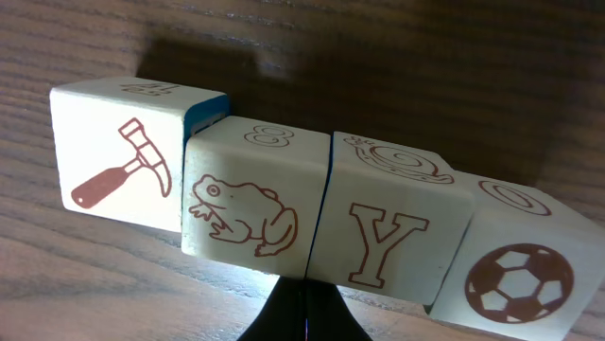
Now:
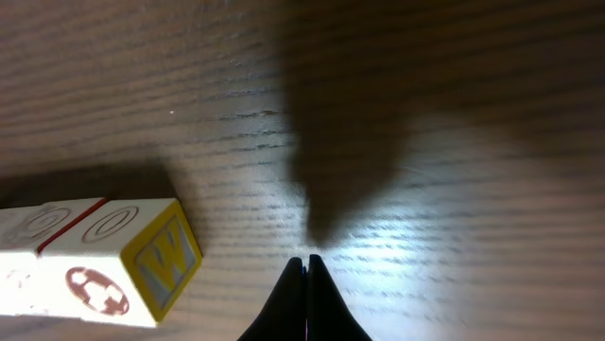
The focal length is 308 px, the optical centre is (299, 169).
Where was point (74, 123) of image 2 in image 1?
[487, 37]
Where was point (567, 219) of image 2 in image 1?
out of view
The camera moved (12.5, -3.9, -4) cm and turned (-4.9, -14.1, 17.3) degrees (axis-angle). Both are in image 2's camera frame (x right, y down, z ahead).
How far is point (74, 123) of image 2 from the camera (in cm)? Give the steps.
Same point in image 1: (487, 37)
Lens distortion: small
With the camera's turn undone = (487, 37) rotated by (4.9, 14.1, -17.3) degrees = (556, -103)
Parallax in x = 556 - 74 = 482 px
Pixels from centre = 556 - 299 = 257 px
Depth = (focal length * move right - pixels from centre * move ahead) / parallax = (308 * 12.5 - 257 * (-4)) / 482 = (3850 - (-1028)) / 482 = 4878 / 482 = 10.1 cm
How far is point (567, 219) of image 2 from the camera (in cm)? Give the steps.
Same point in image 1: out of view, so can't triangulate
Depth by eye: about 7.9 cm
